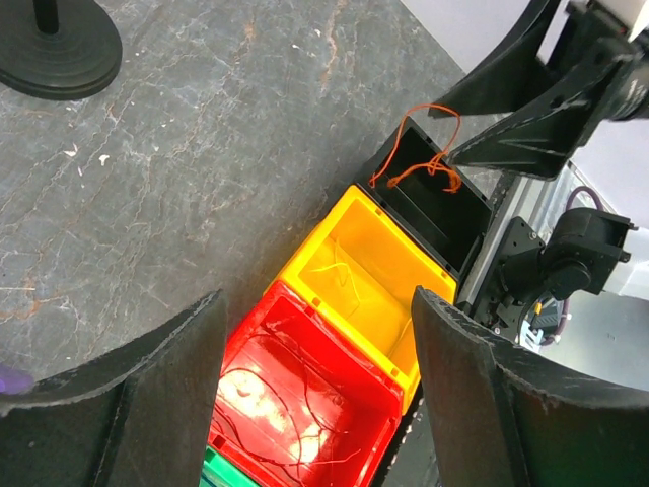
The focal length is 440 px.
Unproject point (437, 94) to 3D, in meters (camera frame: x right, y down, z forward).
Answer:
(0.162, -0.214, 0.626)

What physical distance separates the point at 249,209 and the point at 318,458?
238 millimetres

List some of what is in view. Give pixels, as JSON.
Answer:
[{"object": "thin orange cable", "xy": [430, 165]}]

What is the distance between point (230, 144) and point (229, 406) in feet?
0.813

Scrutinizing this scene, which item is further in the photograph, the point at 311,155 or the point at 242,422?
the point at 311,155

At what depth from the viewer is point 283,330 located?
37.4 centimetres

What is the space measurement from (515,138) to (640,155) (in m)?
0.519

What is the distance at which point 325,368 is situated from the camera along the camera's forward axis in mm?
393

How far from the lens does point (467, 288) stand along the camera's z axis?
21.79 inches

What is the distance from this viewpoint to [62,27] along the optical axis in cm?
37.3

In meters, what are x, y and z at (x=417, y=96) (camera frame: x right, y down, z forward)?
(0.128, -0.203, 0.603)

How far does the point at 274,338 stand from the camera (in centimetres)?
39.3

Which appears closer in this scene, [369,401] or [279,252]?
[369,401]

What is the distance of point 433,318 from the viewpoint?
0.123 metres

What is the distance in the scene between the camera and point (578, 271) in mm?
446

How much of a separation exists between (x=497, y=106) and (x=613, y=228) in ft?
0.665

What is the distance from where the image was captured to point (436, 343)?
12.0cm

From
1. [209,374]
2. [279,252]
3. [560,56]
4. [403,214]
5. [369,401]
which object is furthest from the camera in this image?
[403,214]
